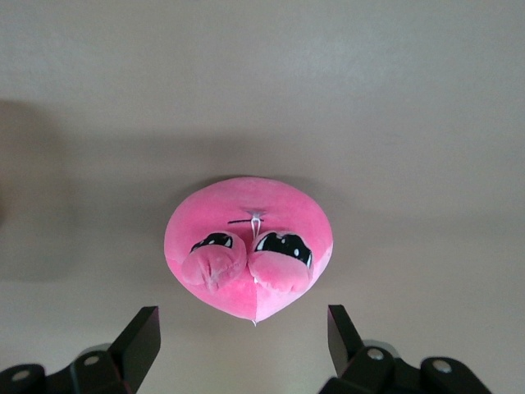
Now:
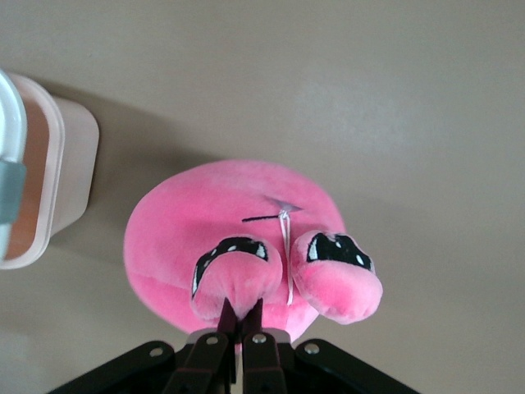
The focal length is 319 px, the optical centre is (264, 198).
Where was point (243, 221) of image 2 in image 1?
moved
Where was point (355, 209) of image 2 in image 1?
[305, 152]
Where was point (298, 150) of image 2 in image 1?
[213, 95]
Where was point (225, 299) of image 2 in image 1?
moved
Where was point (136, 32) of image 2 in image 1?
out of view
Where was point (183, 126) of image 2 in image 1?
[67, 102]
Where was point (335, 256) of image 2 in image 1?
moved
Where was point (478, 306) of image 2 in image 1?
[491, 236]
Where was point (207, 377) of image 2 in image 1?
on the gripper
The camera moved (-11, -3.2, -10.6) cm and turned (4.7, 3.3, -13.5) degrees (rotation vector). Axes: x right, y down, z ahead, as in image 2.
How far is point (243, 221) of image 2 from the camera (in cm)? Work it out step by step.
In image 1: it moved, so can't triangulate
Estimated depth ≈ 21.0 cm
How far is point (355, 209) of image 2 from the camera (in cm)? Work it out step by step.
In image 1: (305, 152)
Lens distortion: small
Corrected for the turn = (305, 152) rotated by (-4.7, -3.3, 13.5) degrees = (293, 187)
Disparity in x = 293 - 355 = -62 px
Pixels from centre = 293 - 264 = 29 px
Depth = (focal length * move right - pixels from centre * move ahead) / disparity = (319 * (-11) - 29 * (-10.6)) / (-62) = (-3509 - (-307.4)) / (-62) = -3201.6 / (-62) = 51.6 cm
